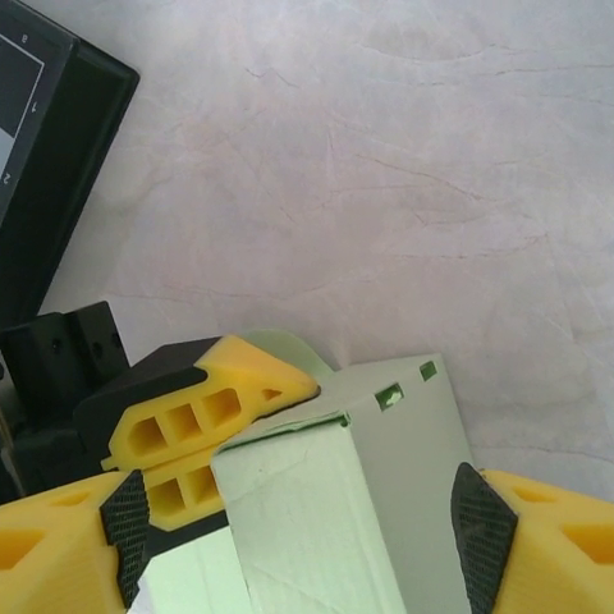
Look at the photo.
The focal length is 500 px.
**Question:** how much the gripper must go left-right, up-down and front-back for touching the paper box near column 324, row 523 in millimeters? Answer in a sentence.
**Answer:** The fingertips need to go 6mm to the right, 22mm down and 13mm forward.

